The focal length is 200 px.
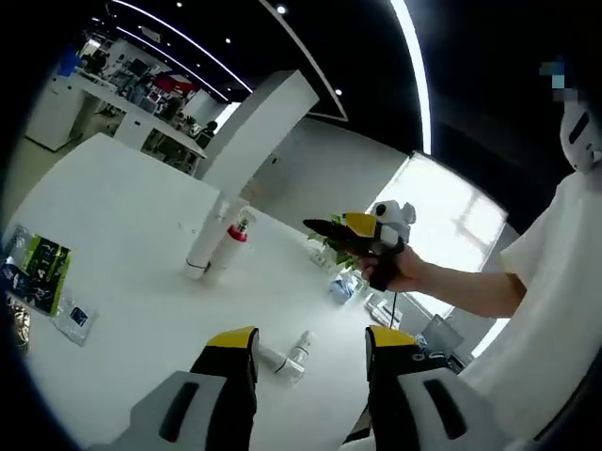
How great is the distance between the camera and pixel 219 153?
227.9 centimetres

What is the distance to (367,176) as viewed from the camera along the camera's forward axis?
2718 millimetres

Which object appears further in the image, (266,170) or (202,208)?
(266,170)

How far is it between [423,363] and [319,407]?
29.7cm

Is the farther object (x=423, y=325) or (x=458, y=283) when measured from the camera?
(x=423, y=325)

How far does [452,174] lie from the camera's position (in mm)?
2156

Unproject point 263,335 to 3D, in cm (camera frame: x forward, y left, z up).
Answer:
(34.5, 9.0, -18.9)

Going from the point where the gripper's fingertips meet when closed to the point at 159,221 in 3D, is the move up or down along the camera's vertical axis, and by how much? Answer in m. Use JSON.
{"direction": "up", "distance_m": 0.093}

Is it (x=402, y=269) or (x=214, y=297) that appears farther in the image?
(x=214, y=297)

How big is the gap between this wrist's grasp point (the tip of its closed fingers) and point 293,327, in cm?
35.4

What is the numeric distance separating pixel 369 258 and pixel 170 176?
838mm

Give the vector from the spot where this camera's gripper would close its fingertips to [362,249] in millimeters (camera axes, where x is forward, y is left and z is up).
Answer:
(201, -90, 32)

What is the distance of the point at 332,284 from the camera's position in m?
0.849

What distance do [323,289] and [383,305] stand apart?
2.564 ft

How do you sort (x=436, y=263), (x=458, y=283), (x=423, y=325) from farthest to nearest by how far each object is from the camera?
(x=436, y=263), (x=423, y=325), (x=458, y=283)

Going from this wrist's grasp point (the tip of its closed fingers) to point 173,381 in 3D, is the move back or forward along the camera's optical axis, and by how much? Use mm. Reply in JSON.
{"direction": "back", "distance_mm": 81}

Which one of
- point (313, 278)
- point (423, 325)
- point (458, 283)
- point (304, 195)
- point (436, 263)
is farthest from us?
point (304, 195)

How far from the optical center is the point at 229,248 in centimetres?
35.1

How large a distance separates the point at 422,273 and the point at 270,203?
3.267 meters

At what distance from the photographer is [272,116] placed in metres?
2.379

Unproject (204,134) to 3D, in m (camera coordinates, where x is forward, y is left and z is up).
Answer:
(3.049, 2.028, 1.996)

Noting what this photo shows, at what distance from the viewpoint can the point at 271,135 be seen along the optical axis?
258.2cm

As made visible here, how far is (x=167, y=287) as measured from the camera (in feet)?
0.876

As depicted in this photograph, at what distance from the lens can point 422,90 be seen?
4.043ft

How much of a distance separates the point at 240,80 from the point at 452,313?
6.005 m

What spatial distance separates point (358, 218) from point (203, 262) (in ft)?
0.940

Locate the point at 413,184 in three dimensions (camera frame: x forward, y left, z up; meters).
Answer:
(2.414, -1.428, 0.746)
